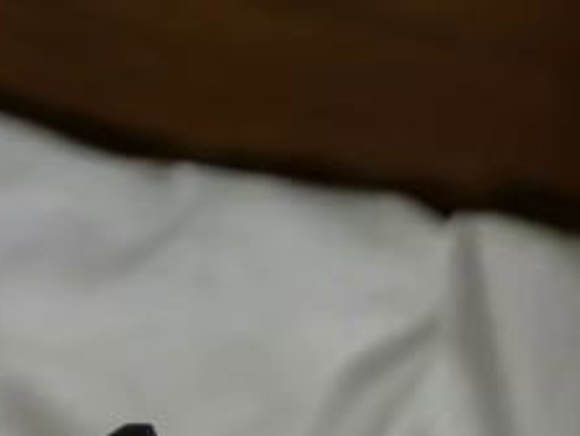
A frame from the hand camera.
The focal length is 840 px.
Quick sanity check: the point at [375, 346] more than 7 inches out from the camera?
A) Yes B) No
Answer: A)
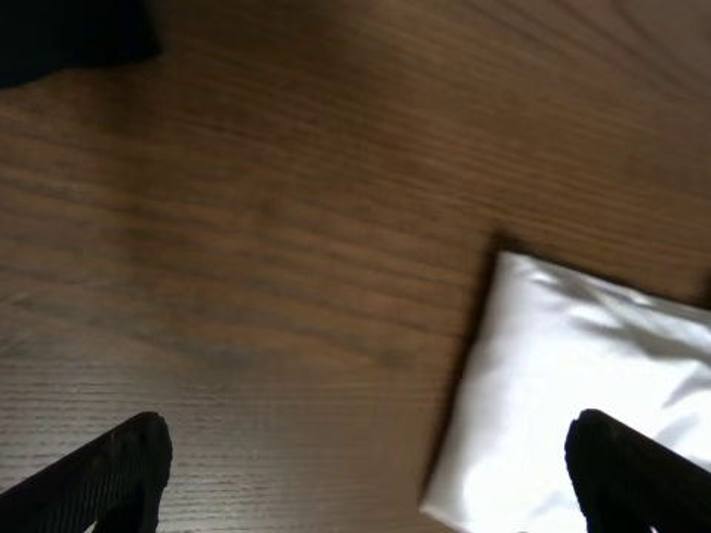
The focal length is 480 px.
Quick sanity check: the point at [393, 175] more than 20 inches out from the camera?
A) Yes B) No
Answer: B)
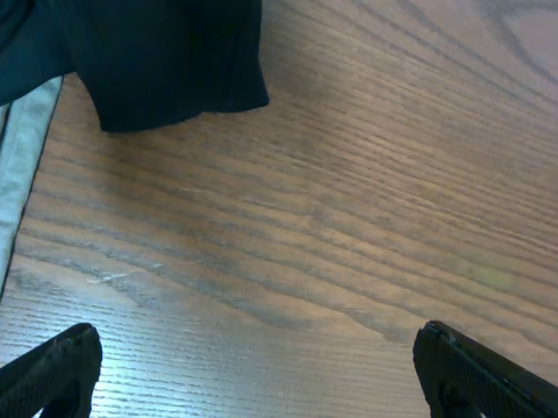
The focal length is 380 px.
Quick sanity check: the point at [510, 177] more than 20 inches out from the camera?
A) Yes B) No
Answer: B)
